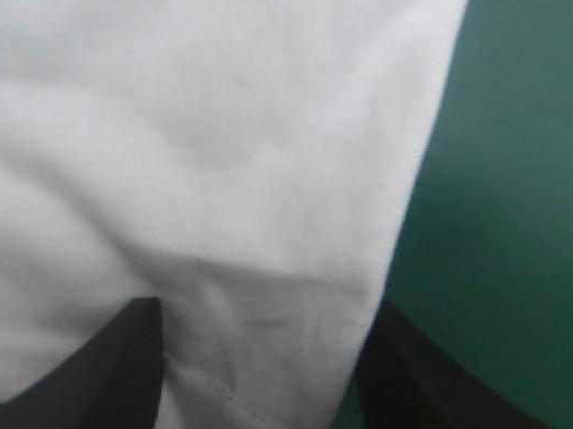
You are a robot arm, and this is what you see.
Q: lateral offset of the stitched hem at 246,402 from the end effector's fingertips. (in cm) Number only. Count right as positive.
-0.3
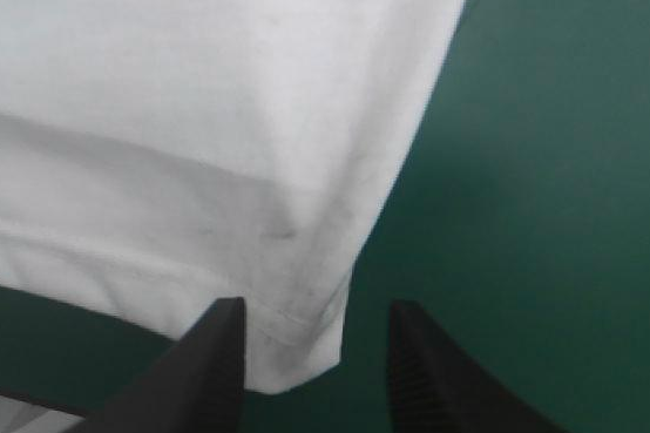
Q: lateral offset of the T-shirt at 195,112 from the end effector's fingertips. (in cm) Number only. Use signs: + is right.
-3.0
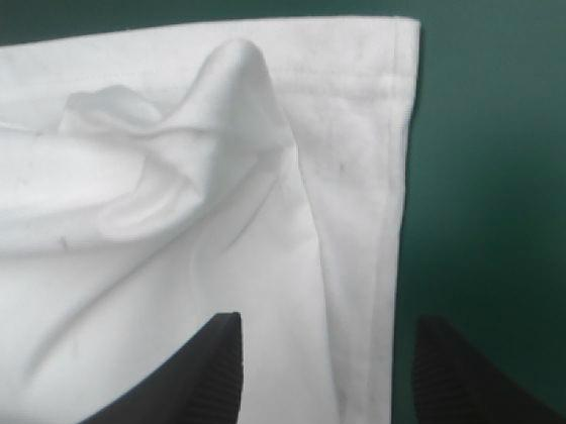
Q: lateral offset of the teal-green cover at 526,202 from the end effector's fingertips. (in cm) Number only. Count right as positive.
5.8
